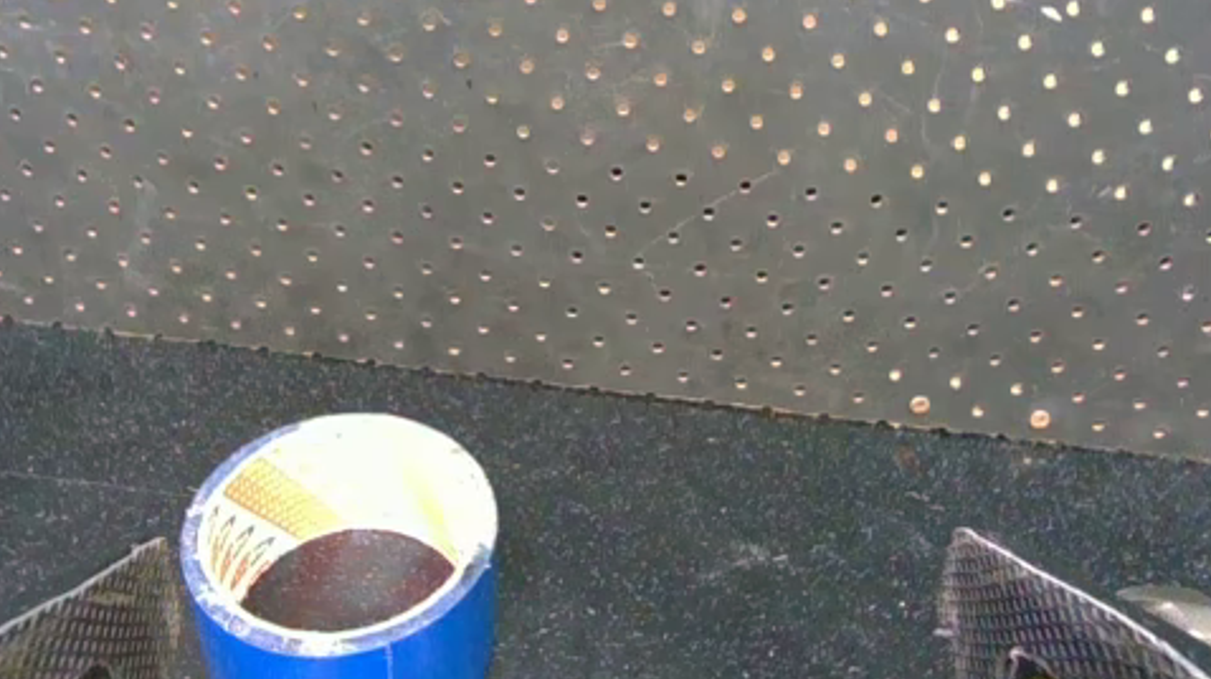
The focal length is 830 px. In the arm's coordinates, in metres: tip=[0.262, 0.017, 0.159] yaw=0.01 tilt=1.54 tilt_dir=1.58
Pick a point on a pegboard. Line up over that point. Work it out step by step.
Pegboard: pixel (639, 160)
Spot straight below the gripper: below the picture
Error right in the picture ≈ 0.030 m
Error up in the picture ≈ 0.243 m
Picture right, in the arm's axes = (cos(yaw), sin(yaw)) = (cos(0.01), sin(0.01)) = (1.000, 0.010)
Picture up, in the arm's axes = (-sin(yaw), cos(yaw)) = (-0.010, 1.000)
Move = error right · picture right + error up · picture up = 0.030 · (1.000, 0.010) + 0.243 · (-0.010, 1.000) = (0.028, 0.243) m
New position = tip + move = (0.262, 0.017) + (0.028, 0.243) = (0.290, 0.260) m
Length of the move = √(0.028² + 0.243²) = 0.245 m
Lined up to begin with (within 0.02 m)? 0.245 ≥ 0.02, so no
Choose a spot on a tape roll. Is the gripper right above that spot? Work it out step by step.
Tape roll: pixel (345, 581)
Spot straight below the gripper: below the picture
Error right in the picture ≈ -0.065 m
Error up in the picture ≈ 0.122 m
Picture right, in the arm's axes = (cos(yaw), sin(yaw)) = (cos(0.01), sin(0.01)) = (1.000, 0.010)
Picture up, in the arm's axes = (-sin(yaw), cos(yaw)) = (-0.010, 1.000)
Move = error right · picture right + error up · picture up = -0.065 · (1.000, 0.010) + 0.122 · (-0.010, 1.000) = (-0.066, 0.121) m
New position = tip + move = (0.262, 0.017) + (-0.066, 0.121) = (0.196, 0.138) m
Length of the move = √((-0.066)² + 0.121²) = 0.138 m
Lined up (within 0.02 m)? 0.138 ≥ 0.02, so no
